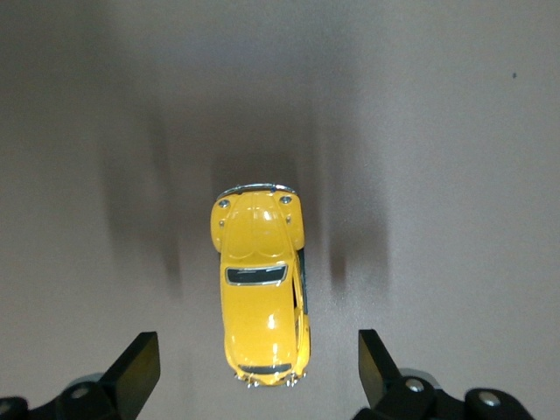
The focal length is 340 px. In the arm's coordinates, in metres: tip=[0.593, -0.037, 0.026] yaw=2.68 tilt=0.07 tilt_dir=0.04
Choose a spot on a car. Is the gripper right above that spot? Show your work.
Car: at (261, 289)
Spot straight below the gripper: (259, 334)
Error right in the image ≈ 0.004 m
Error up in the image ≈ 0.030 m
Image right, in the arm's axes = (cos(yaw), sin(yaw)) = (cos(2.68), sin(2.68)) = (-0.895, 0.445)
Image up, in the arm's axes = (-sin(yaw), cos(yaw)) = (-0.445, -0.895)
Move = error right * image right + error up * image up = 0.004 * (-0.895, 0.445) + 0.030 * (-0.445, -0.895) = (-0.017, -0.025) m
Goal = tip + move = (0.593, -0.037) + (-0.017, -0.025) = (0.576, -0.062) m
Length of the move = sqrt((-0.017)^2 + (-0.025)^2) = 0.030 m
Lined up (within 0.02 m)? 0.030 >= 0.02, so no
